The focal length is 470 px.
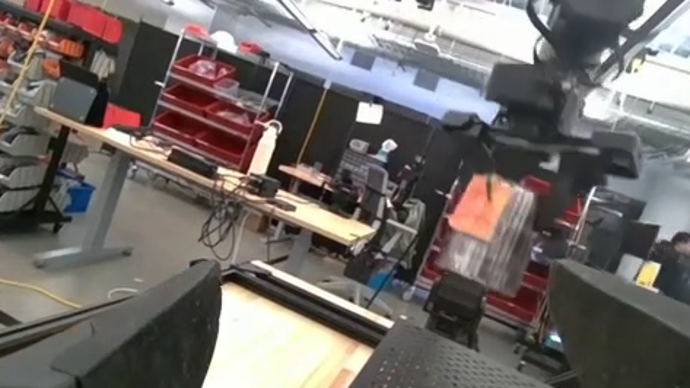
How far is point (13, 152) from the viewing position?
92.57 inches

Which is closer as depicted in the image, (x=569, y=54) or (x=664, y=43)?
(x=569, y=54)

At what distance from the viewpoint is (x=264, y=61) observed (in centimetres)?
467.8

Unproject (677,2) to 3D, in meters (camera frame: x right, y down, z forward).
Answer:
(1.540, -0.888, 2.171)

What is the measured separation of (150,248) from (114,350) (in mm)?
3222

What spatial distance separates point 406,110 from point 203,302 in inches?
177.63

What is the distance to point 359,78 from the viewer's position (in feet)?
15.48

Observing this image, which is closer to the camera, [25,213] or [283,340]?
[283,340]

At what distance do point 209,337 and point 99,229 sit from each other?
280.2 centimetres

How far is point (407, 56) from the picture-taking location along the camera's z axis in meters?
4.69

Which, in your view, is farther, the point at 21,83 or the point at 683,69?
the point at 683,69

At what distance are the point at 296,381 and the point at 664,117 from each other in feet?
14.86

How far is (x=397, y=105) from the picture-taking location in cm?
454.6

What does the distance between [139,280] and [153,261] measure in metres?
0.35

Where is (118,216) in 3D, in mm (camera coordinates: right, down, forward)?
(-1616, 162, 3376)

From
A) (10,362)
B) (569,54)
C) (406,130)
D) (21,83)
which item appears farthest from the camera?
(406,130)

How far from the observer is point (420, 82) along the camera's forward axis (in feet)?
15.21

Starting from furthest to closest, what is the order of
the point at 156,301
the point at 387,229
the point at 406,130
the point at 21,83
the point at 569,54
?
1. the point at 406,130
2. the point at 387,229
3. the point at 21,83
4. the point at 569,54
5. the point at 156,301

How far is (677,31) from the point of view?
333.8 cm

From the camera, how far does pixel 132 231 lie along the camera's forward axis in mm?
3222

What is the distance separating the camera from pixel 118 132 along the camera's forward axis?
2.32 meters

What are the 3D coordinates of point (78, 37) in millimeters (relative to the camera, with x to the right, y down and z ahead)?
(-1356, -797, 2406)

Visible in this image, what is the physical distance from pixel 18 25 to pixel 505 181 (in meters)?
2.84
